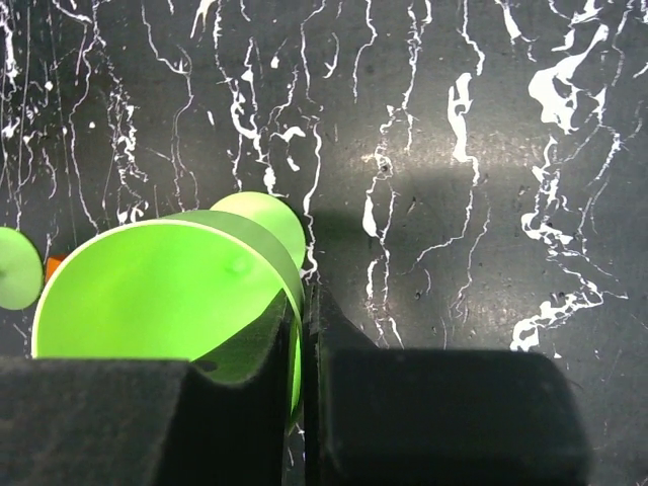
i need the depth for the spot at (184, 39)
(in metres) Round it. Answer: About 0.28 m from the camera.
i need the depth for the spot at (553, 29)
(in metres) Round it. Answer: About 0.22 m from the camera.
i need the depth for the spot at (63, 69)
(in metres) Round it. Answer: About 0.30 m from the camera.
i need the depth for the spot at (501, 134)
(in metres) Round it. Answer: About 0.24 m from the camera.
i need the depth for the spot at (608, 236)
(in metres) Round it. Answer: About 0.23 m from the camera.
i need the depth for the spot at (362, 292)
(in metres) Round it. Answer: About 0.27 m from the camera.
